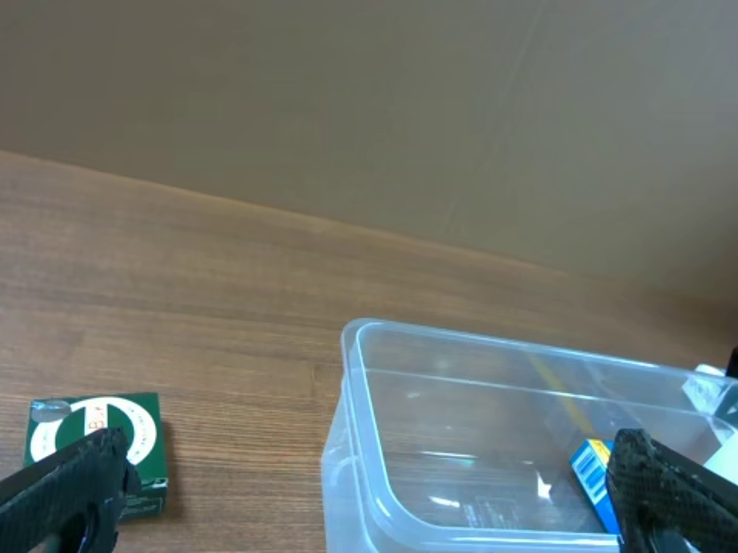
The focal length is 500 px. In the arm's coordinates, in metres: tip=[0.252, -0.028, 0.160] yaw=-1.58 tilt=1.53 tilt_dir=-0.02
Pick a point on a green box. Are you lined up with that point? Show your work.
Green box: pixel (65, 417)
Spot straight below the gripper: below the picture
Gap right in the picture ≈ -0.118 m
Gap up in the picture ≈ 0.121 m
Picture right, in the arm's axes = (cos(yaw), sin(yaw)) = (cos(-1.58), sin(-1.58)) = (-0.009, -1.000)
Picture up, in the arm's axes = (-sin(yaw), cos(yaw)) = (1.000, -0.009)
Move = gap right * picture right + gap up * picture up = -0.118 * (-0.009, -1.000) + 0.121 * (1.000, -0.009) = (0.122, 0.117) m
Goal = tip + move = (0.252, -0.028) + (0.122, 0.117) = (0.374, 0.089) m
Length of the move = sqrt(0.122^2 + 0.117^2) = 0.169 m
Lined up (within 0.02 m)? 0.169 >= 0.02, so no
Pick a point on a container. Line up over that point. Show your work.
Container: pixel (471, 409)
Spot straight below the gripper: below the picture
Gap right in the picture ≈ 0.110 m
Gap up in the picture ≈ 0.180 m
Picture right, in the arm's axes = (cos(yaw), sin(yaw)) = (cos(-1.58), sin(-1.58)) = (-0.009, -1.000)
Picture up, in the arm's axes = (-sin(yaw), cos(yaw)) = (1.000, -0.009)
Move = gap right * picture right + gap up * picture up = 0.110 * (-0.009, -1.000) + 0.180 * (1.000, -0.009) = (0.179, -0.112) m
Goal = tip + move = (0.252, -0.028) + (0.179, -0.112) = (0.431, -0.140) m
Length of the move = sqrt(0.179^2 + (-0.112)^2) = 0.211 m
Lined up to begin with (within 0.02 m)? 0.211 >= 0.02, so no
